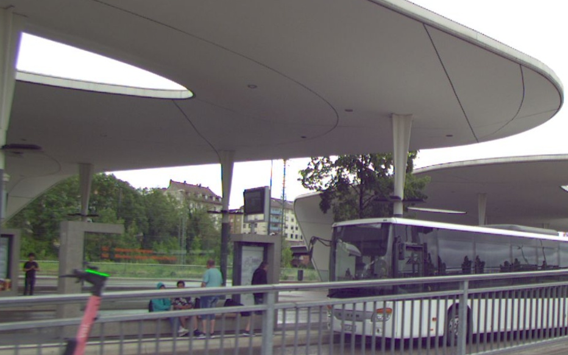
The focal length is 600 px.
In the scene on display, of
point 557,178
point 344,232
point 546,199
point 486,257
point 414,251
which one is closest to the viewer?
point 414,251

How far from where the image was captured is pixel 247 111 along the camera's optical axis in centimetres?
2196

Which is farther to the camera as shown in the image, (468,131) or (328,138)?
(328,138)

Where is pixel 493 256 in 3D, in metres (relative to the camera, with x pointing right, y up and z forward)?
(6.58, -2.33, 18.18)

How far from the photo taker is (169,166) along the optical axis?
34.8m

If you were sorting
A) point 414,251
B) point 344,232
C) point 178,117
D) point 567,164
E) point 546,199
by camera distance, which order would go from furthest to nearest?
point 546,199, point 567,164, point 178,117, point 344,232, point 414,251

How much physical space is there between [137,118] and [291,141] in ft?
19.8

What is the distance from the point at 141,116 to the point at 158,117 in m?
0.60

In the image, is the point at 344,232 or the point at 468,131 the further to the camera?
the point at 468,131

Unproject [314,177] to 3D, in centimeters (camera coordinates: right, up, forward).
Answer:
(180, -3, 3387)

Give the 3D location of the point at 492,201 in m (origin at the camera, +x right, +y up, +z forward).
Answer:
(15.50, -1.65, 43.52)

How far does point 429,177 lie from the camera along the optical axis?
105ft

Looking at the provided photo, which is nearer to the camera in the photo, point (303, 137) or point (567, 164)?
point (303, 137)

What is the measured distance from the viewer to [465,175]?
34.2 metres

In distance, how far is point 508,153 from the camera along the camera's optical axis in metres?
30.9

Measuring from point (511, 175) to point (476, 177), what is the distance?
2176 mm

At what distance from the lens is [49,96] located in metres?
22.6

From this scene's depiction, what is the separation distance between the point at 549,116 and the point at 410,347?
11.7 metres

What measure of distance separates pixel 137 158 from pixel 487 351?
23.0 meters

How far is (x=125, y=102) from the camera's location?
905 inches

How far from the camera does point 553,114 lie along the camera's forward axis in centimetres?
2118

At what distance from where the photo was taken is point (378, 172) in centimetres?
3122

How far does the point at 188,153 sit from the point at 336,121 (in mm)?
10455
